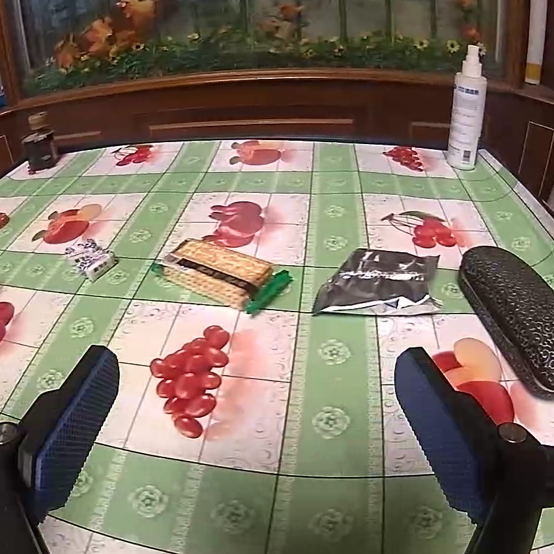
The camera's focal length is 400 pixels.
Query: To grasp the silver-black bag at [378, 292], what opening width is needed?
a: 0.081 m
b: 0.041 m
Result: a
Query: Find the distance between the white spray bottle at [466, 113] and the camera.
a: 0.145 m
b: 0.459 m
c: 0.258 m
d: 0.082 m
Result: b
Query: Depth estimate for the silver-black bag at [378, 292], please.
a: 0.029 m
b: 0.062 m
c: 0.291 m
d: 0.134 m
Result: c
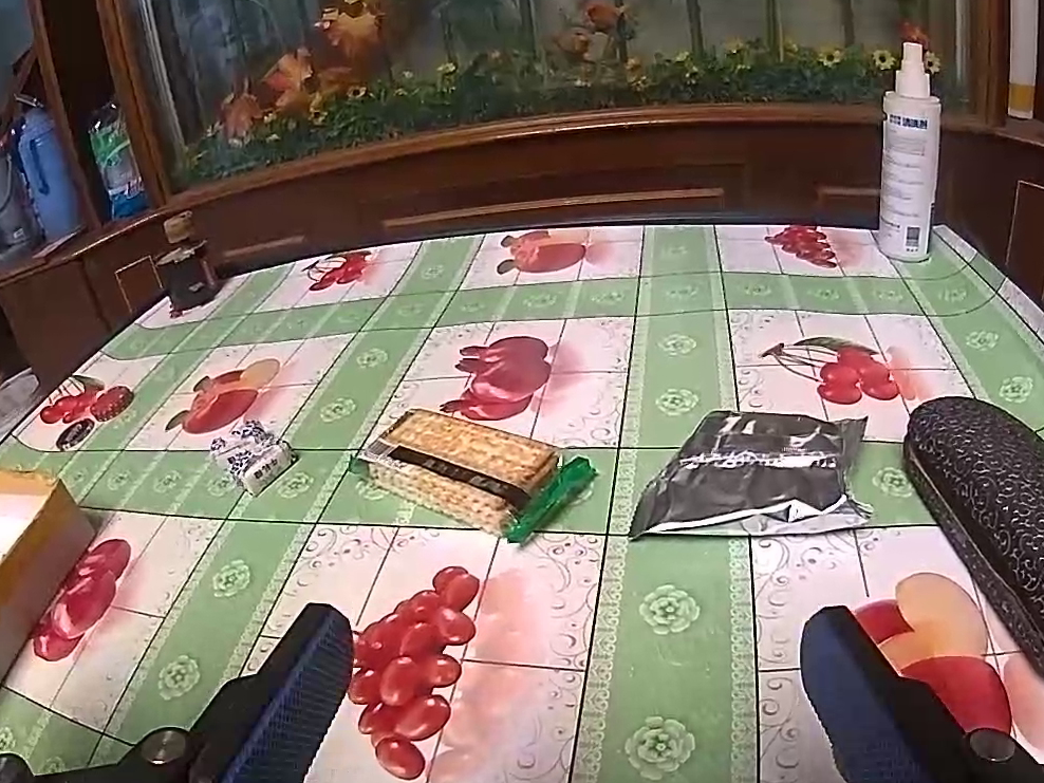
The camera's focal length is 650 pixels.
Query: To grasp the silver-black pouch at [752, 472], what opening width is needed?
a: 0.082 m
b: 0.176 m
Result: a
Query: Find the distance between the silver-black pouch at [752, 472] and the camera.
a: 0.183 m
b: 0.129 m
c: 0.260 m
d: 0.091 m
Result: c
Query: Depth estimate for the white spray bottle at [907, 161], please.
a: 0.244 m
b: 0.408 m
Result: b
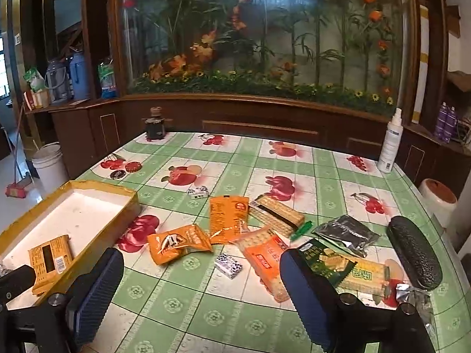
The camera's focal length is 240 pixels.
Query: Find the distance between the green checked fruit-print cloth at [233, 326] and the camera.
a: 0.050 m
b: 0.106 m
c: 0.488 m
d: 0.228 m
Result: d
Query: Depth estimate for the orange cracker pack at [265, 261], please.
a: 0.277 m
b: 0.156 m
Result: a
